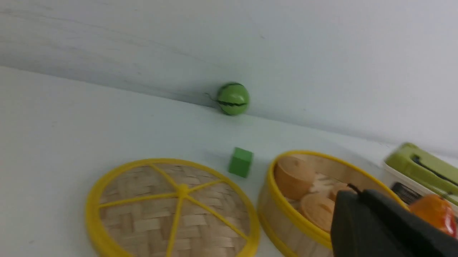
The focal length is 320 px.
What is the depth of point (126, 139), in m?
0.544
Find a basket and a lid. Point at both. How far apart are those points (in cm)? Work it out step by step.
Basket: pixel (283, 221), depth ≈ 41.1 cm
Lid: pixel (171, 210), depth ≈ 38.5 cm
Difference across the image ≈ 13.8 cm
Depth difference = 41.1 - 38.5 = 2.6 cm
Straight-line distance = sqrt(difference across the image^2 + depth difference^2) = sqrt(13.8^2 + 2.6^2) = 14.0 cm
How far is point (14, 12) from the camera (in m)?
0.636
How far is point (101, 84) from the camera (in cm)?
74.0
